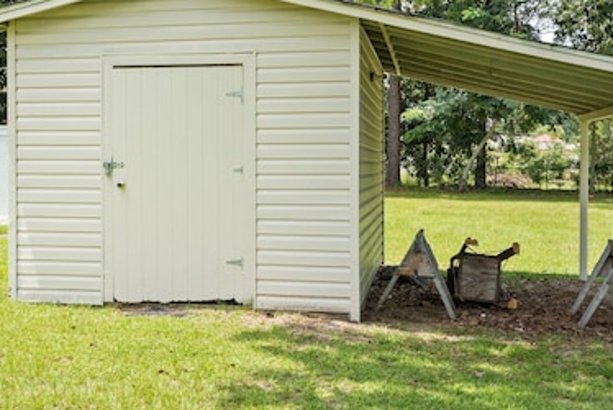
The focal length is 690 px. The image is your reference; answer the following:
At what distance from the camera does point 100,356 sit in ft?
13.9

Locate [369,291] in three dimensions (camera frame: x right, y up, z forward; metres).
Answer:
(0.59, -0.81, 6.53)

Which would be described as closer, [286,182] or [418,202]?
[286,182]

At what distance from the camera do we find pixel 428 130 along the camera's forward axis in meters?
21.4

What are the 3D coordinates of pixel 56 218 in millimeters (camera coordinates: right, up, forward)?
(-2078, -114, 5692)

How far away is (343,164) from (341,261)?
76 cm

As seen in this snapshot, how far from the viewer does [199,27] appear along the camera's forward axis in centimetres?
544

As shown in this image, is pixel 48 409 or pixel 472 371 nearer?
pixel 48 409

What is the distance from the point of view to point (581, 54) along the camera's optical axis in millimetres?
4658

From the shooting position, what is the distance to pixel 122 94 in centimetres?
554

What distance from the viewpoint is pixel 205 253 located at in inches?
221

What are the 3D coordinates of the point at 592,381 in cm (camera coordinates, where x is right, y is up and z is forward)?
(166, -102, 407)

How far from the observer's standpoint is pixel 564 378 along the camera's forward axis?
13.5 feet

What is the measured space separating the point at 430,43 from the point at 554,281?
10.2 ft

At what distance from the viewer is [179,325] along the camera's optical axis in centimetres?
502

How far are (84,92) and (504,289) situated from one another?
4.29m

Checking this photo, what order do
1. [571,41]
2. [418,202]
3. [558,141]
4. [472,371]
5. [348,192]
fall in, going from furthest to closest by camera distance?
[558,141]
[571,41]
[418,202]
[348,192]
[472,371]

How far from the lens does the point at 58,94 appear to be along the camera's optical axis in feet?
18.4

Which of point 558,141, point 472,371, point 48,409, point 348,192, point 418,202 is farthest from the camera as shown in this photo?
point 558,141

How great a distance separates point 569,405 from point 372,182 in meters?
3.55

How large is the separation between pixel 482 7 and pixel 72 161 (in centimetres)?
1746

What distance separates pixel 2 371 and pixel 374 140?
421 cm

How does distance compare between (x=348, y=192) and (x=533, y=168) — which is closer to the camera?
(x=348, y=192)
